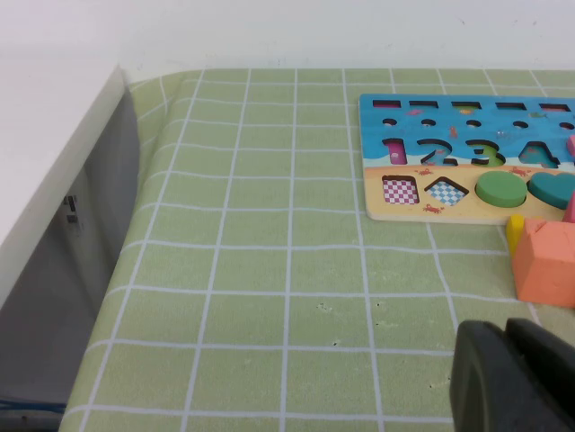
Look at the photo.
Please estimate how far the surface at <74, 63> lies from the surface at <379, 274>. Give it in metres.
Approx. 0.428 metres
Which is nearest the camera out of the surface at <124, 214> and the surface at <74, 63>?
The surface at <74, 63>
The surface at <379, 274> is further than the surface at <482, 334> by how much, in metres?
Approx. 0.246 metres
